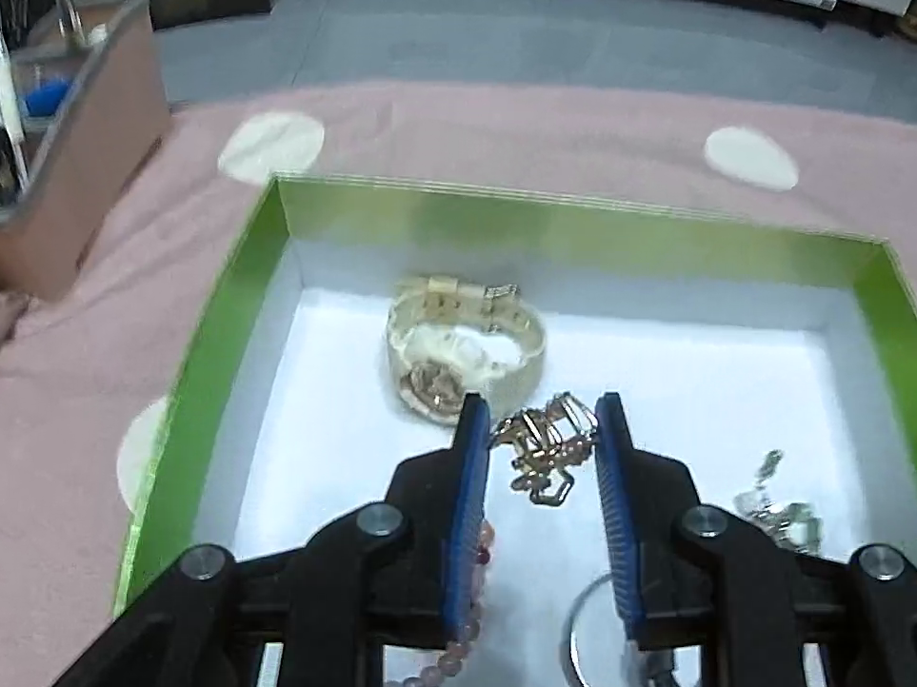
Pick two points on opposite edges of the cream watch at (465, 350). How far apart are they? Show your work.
Physical size ≈ 6.3 cm
Endpoints: (388, 350), (544, 350)
Size in the image = 544 - 388 = 156 px
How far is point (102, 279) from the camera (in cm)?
25.3
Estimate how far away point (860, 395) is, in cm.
24.6
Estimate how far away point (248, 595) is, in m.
0.067
